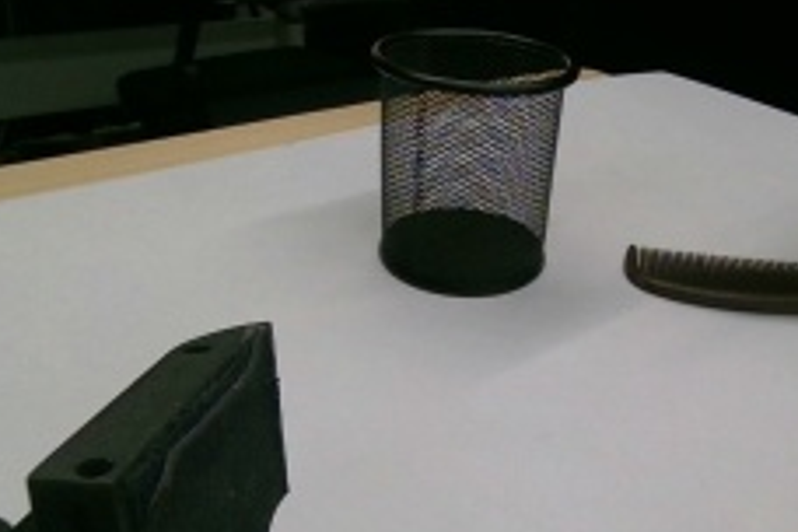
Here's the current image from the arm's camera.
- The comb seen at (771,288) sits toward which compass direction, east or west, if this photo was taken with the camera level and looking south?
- West
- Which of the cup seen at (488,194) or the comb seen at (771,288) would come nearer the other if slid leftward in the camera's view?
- The comb
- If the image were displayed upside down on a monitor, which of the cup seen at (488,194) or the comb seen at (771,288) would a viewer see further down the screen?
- The cup
